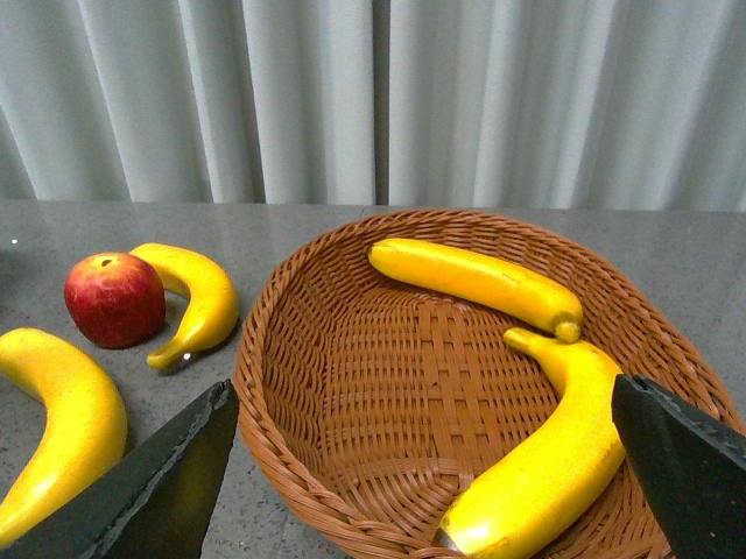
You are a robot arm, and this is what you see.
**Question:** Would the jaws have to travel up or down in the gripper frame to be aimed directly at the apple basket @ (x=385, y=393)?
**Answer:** down

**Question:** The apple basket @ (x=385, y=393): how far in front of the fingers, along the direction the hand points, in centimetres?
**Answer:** about 15.2 centimetres

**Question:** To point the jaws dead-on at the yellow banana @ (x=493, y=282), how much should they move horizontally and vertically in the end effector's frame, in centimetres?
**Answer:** right by 8.5 centimetres / down by 11.0 centimetres

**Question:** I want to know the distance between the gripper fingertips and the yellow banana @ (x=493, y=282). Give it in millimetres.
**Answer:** about 276 millimetres

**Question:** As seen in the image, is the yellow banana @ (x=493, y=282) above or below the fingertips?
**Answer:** above

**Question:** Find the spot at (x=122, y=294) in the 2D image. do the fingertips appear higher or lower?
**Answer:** lower

